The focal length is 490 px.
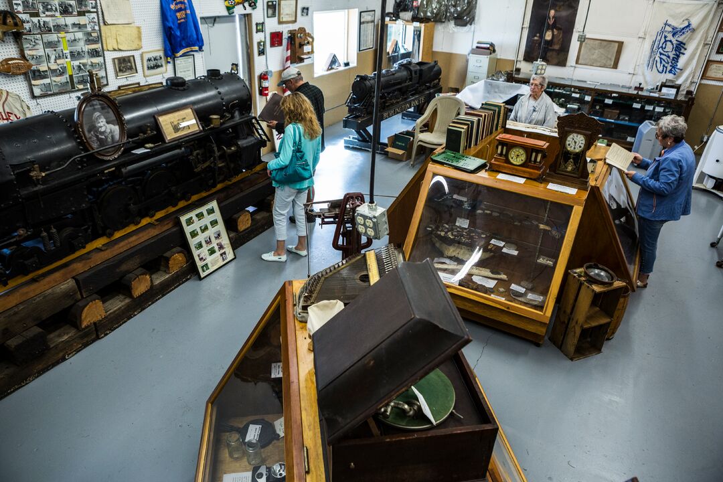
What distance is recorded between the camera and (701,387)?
3.62m

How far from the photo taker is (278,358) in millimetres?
2316

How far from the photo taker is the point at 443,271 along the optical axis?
4.22 meters

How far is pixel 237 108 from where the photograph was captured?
4945 millimetres

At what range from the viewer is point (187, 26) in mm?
5426

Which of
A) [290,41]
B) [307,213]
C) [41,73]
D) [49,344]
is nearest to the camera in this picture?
[307,213]

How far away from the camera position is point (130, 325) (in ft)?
13.1

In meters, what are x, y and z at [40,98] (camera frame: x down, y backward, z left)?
(-1.23, -4.21, 2.77)

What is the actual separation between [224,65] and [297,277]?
3354mm

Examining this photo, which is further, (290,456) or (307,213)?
(307,213)

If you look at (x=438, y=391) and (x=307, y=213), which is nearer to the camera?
(x=438, y=391)

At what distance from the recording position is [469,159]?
4.38m

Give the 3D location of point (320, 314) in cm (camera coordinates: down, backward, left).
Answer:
(33, -216, 18)

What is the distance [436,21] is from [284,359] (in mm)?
10307

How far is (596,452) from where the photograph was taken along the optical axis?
121 inches

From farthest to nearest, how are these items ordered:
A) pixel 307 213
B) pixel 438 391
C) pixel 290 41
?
pixel 290 41 > pixel 307 213 > pixel 438 391

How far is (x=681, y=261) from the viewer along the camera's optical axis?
5277mm

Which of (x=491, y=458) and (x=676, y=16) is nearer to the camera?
(x=491, y=458)

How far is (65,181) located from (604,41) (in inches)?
362

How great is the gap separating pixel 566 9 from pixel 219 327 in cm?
871

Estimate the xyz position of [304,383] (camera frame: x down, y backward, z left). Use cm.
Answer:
(57, -196, 23)

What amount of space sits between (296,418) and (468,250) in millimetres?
2832

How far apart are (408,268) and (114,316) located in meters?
3.13
